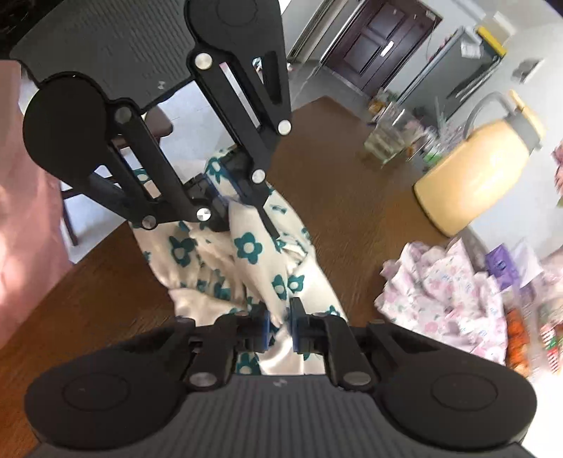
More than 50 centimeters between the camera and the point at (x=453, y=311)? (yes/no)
No.
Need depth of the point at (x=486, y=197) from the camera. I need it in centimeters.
About 37.8 centimeters.
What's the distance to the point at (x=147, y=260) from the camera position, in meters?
About 0.167 meters.
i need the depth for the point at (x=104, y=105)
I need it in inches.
About 3.1 inches.
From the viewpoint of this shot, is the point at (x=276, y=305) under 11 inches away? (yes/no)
Yes.
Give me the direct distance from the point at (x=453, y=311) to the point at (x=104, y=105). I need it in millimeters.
About 348 millimeters.
